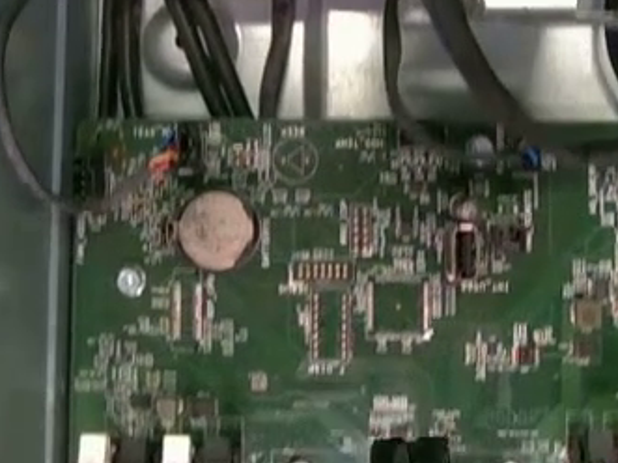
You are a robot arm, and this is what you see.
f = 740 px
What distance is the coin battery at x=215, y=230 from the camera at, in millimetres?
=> 199
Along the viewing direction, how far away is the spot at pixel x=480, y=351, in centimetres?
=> 20.1
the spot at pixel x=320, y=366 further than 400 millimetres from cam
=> No.
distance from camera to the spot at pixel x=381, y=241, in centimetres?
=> 20.2
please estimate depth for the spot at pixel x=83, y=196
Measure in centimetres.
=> 20.0
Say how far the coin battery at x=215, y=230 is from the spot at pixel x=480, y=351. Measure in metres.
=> 0.078
